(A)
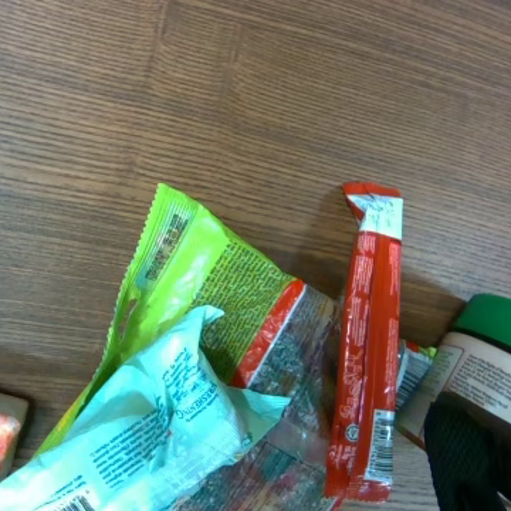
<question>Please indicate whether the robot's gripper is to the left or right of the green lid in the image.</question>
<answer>Left</answer>
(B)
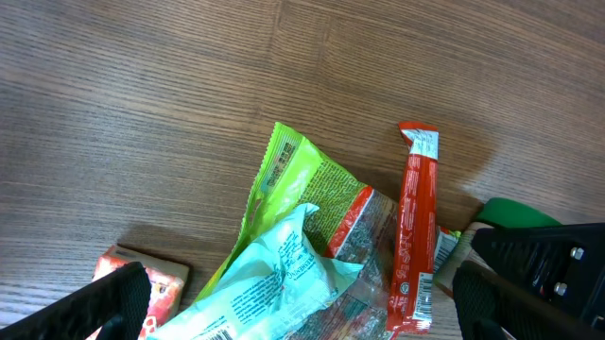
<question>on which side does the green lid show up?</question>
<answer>Right</answer>
